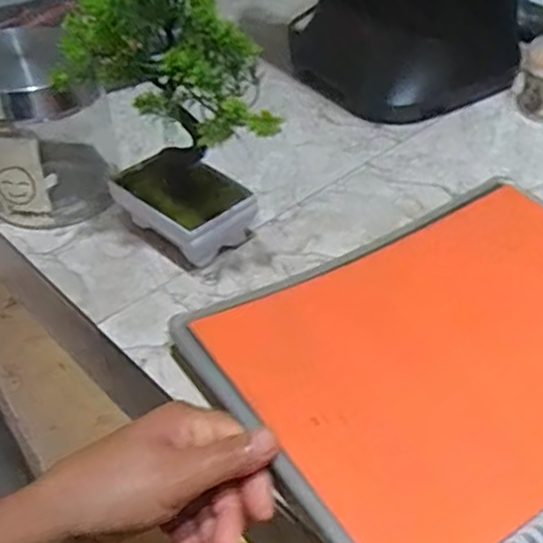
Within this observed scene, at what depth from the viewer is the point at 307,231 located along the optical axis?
0.534 metres

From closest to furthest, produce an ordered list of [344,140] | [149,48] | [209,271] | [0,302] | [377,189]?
1. [149,48]
2. [209,271]
3. [377,189]
4. [344,140]
5. [0,302]

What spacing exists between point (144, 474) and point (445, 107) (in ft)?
1.551

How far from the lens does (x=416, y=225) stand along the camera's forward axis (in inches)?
20.55

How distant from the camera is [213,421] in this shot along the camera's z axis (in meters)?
0.364

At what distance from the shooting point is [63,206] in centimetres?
55.4

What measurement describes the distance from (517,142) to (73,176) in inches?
15.89

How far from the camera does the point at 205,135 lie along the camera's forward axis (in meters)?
0.407

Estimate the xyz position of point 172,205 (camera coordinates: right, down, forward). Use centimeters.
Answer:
(-7.1, -4.8, 49.0)

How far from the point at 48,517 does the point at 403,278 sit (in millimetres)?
272

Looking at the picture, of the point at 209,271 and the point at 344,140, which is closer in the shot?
the point at 209,271

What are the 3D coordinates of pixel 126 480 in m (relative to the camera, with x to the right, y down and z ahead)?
(-0.070, 0.101, 0.334)

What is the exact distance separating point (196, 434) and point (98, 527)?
0.063 metres

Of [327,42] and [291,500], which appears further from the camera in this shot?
[327,42]

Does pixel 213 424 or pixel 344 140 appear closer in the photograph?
pixel 213 424

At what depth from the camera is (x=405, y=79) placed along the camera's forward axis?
0.642 metres

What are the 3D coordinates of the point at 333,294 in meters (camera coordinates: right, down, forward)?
(0.042, 0.015, 0.457)

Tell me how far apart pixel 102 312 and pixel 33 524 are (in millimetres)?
178

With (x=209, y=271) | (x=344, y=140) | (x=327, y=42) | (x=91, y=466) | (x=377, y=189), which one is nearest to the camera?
(x=91, y=466)

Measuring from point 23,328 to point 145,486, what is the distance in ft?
2.685

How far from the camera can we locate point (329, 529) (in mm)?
336

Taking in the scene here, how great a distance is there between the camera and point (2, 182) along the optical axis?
1.748ft

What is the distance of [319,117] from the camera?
2.189 ft
